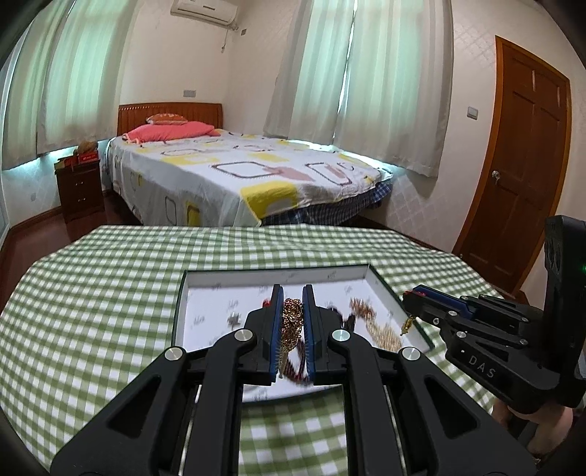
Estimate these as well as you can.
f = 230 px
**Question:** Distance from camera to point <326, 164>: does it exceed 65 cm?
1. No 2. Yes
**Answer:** 2

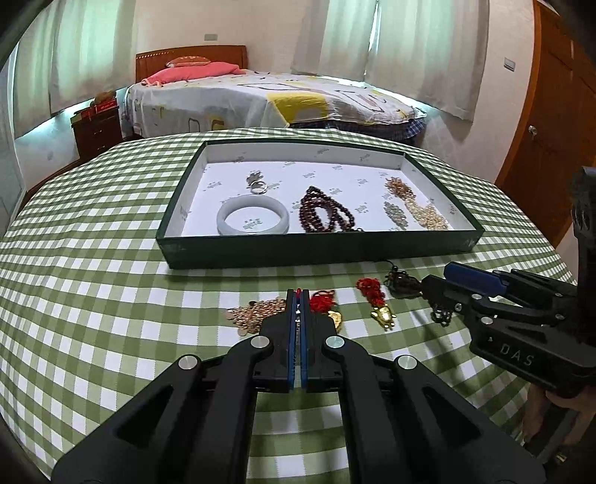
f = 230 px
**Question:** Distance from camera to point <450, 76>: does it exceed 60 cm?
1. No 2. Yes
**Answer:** 2

